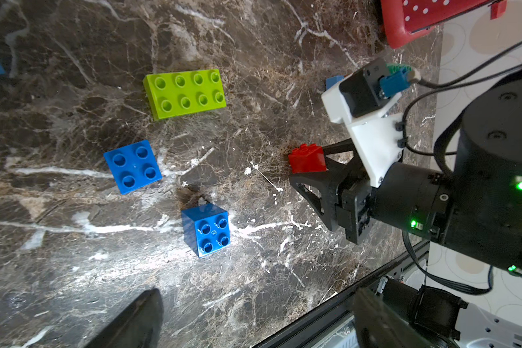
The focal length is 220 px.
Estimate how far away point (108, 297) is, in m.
0.18
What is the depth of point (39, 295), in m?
0.16
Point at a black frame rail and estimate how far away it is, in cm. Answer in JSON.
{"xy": [301, 323], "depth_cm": 34.0}
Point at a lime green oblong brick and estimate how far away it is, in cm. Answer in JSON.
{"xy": [184, 94], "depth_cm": 18.5}
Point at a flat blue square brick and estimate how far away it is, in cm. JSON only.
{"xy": [132, 166], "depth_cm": 16.8}
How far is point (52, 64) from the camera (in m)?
0.15
